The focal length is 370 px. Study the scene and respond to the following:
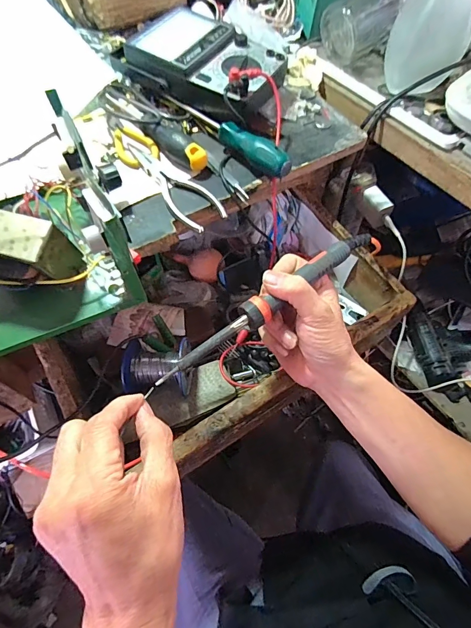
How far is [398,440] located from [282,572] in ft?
0.895

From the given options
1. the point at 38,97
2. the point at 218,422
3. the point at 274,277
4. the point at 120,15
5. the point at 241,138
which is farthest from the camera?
the point at 120,15

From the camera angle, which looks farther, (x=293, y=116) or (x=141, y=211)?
(x=293, y=116)

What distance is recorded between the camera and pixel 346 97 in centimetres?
48.9

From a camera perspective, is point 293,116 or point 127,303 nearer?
point 127,303

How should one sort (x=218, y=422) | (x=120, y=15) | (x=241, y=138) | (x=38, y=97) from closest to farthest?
1. (x=218, y=422)
2. (x=241, y=138)
3. (x=38, y=97)
4. (x=120, y=15)

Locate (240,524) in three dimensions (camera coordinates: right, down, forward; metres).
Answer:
(0.008, 0.320, 0.560)

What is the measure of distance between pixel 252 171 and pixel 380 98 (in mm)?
201

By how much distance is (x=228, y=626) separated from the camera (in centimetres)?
42.5

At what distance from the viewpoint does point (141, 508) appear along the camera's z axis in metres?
0.218

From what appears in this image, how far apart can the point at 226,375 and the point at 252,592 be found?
26.6cm

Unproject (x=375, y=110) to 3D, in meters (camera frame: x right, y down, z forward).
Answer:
(0.174, -0.254, 0.459)

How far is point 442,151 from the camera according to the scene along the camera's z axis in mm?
421

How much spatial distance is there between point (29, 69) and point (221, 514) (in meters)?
0.652

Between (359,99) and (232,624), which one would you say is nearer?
(232,624)

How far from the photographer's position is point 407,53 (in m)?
0.427

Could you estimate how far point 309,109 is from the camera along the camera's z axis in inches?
18.33

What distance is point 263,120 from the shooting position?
1.461ft

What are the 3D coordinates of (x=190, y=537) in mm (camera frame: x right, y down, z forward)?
(-61, 303, 499)

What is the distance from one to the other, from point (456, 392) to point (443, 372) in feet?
0.199

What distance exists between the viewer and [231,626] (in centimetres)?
42.4

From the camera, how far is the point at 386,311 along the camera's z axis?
41.8 cm

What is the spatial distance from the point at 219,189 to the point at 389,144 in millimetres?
239
